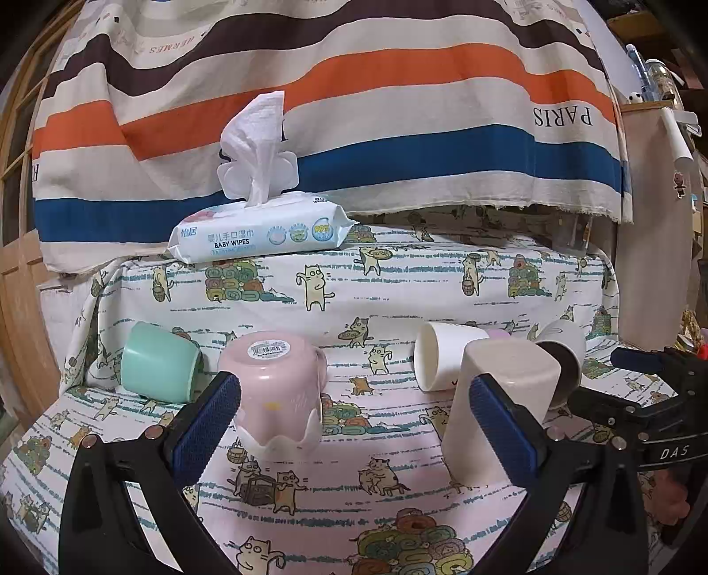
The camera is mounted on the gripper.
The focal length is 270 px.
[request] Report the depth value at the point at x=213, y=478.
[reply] 16.0 centimeters, roughly.
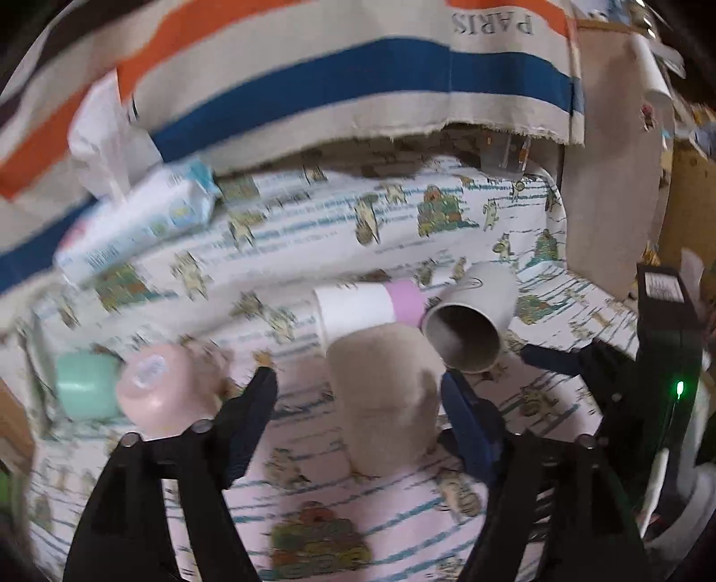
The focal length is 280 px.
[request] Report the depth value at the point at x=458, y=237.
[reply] 35.3 centimeters, roughly.
